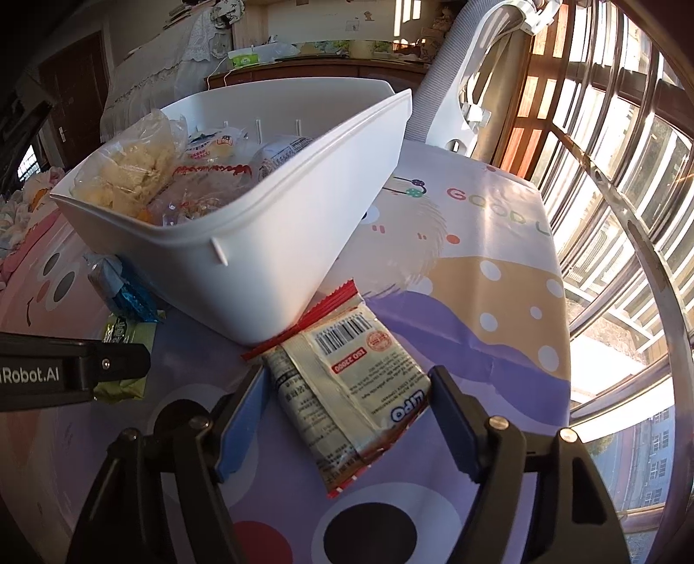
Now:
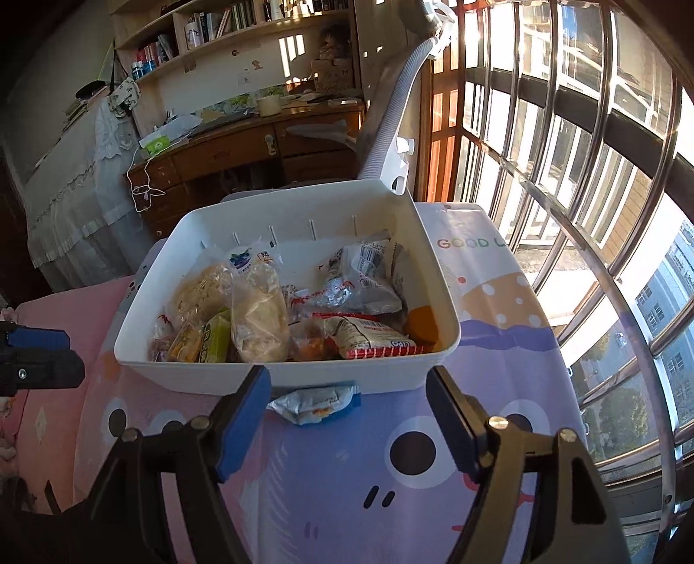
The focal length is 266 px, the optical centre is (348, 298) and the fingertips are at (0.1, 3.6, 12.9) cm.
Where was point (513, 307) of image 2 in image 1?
[521, 316]
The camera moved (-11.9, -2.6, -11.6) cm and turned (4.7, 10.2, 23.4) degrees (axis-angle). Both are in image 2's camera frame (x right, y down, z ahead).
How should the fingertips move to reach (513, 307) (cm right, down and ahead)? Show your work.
Match in image 1: (521, 316)
Lens distortion: too large to triangulate
Depth ≈ 27.8 cm
Right of the camera ≈ 20.1 cm
Down from the camera ≈ 1.0 cm
Offset = (right, down, depth) - fingertips = (20.1, 1.0, 27.8) - (0.1, 3.6, 12.9) = (20.0, -2.6, 14.9) cm
Would the fingertips close on that exact spot? no
